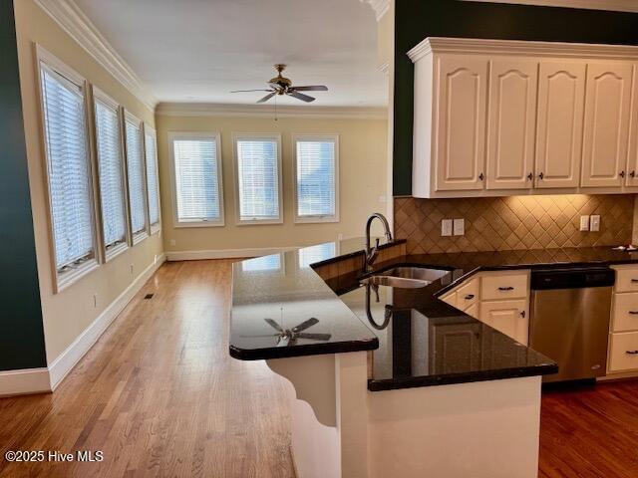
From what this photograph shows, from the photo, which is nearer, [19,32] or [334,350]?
[334,350]

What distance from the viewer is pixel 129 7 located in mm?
3484

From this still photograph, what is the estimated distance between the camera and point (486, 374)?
3.83 ft

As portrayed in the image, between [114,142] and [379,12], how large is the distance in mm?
3325

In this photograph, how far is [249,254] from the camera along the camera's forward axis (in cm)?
828

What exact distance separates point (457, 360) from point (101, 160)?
430cm

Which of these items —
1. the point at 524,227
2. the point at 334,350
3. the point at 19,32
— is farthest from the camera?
the point at 524,227

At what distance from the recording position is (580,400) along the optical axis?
2.80 metres

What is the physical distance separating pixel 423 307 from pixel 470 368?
26.1 inches

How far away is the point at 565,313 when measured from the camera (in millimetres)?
2850

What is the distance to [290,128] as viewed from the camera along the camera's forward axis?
8.23 meters

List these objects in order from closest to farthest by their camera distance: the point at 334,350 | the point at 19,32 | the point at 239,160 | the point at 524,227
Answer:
the point at 334,350 → the point at 19,32 → the point at 524,227 → the point at 239,160

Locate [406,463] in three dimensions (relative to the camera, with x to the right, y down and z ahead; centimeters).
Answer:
(24, 63, 119)

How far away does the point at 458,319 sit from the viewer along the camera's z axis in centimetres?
165

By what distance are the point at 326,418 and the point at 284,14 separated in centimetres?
354

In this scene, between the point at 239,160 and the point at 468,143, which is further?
the point at 239,160

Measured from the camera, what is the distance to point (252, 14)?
368cm

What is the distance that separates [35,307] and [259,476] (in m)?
1.95

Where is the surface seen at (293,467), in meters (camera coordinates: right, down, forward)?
(-0.13, 1.17, 2.18)

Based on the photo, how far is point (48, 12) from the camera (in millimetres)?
3176

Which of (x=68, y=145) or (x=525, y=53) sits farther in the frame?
(x=68, y=145)

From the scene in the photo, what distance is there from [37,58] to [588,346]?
4285 mm

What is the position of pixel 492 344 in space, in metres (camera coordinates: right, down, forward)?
(0.56, 0.34, 1.36)
